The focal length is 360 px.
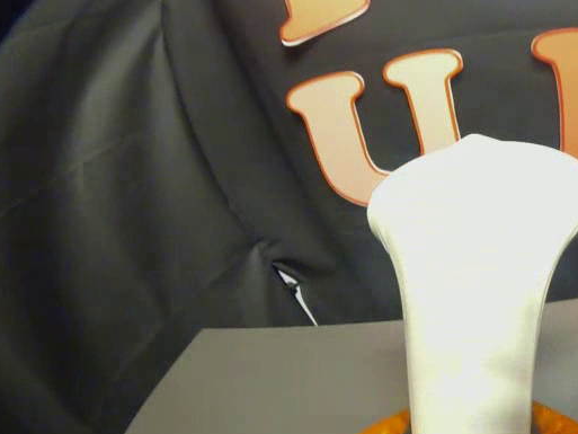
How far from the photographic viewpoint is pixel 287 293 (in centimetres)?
84.8

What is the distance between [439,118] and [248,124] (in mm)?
395

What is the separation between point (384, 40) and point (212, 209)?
51.4 centimetres

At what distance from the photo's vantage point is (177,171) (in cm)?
74.6

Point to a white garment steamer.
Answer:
(473, 311)

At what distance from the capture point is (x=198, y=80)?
0.726 meters

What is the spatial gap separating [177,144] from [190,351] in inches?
19.50

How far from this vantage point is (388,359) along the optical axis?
0.264 metres

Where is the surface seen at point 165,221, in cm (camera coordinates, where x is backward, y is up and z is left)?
(-71.4, -0.3, 26.5)

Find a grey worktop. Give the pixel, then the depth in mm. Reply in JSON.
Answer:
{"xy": [248, 400], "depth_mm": 285}

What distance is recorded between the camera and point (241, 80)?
724mm

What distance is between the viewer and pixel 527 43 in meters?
0.452

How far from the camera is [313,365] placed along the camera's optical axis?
0.296 meters

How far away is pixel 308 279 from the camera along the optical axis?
867 mm

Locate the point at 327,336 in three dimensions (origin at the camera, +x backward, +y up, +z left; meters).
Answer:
(-0.327, -0.127, -0.030)

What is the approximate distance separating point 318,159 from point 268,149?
0.117 metres

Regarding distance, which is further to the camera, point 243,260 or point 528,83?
point 243,260

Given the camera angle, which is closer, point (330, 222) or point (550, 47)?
point (550, 47)

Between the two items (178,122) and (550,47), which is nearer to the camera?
(550,47)
